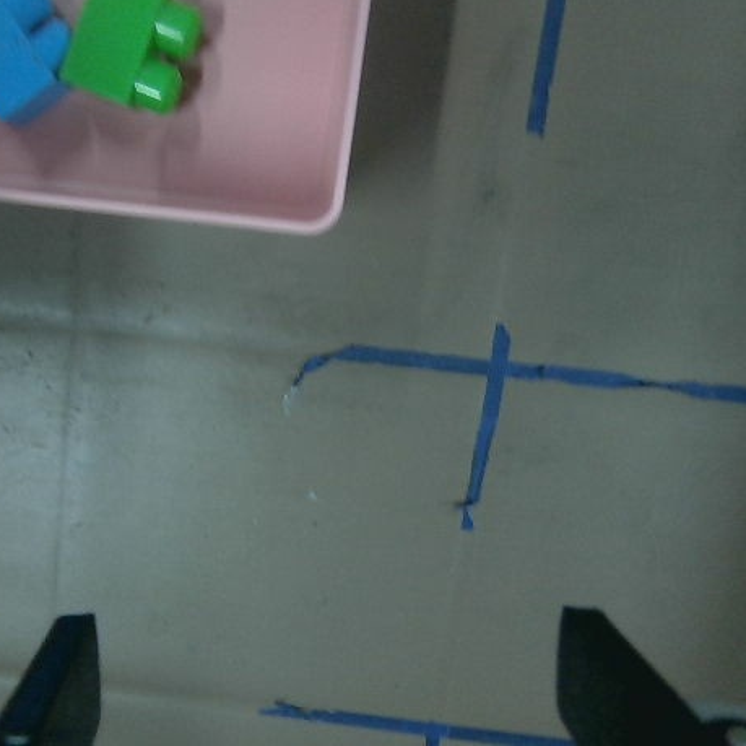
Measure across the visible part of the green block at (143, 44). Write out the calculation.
True size ≈ 5.7 cm
Opposite edges: (78, 21), (184, 59)
Size in the image = √((184 - 78)² + (59 - 21)²) = 113 px
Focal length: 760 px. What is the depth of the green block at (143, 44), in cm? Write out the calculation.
Distance from the camera = focal length × true size / size in the image = 760 × 5.7 / 113 = 38.3 cm
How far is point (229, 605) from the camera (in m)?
0.480
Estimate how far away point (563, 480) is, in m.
0.453
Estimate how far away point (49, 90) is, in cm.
40.5
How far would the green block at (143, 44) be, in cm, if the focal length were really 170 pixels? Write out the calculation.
Distance from the camera = focal length × true size / size in the image = 170 × 5.7 / 113 = 8.6 cm
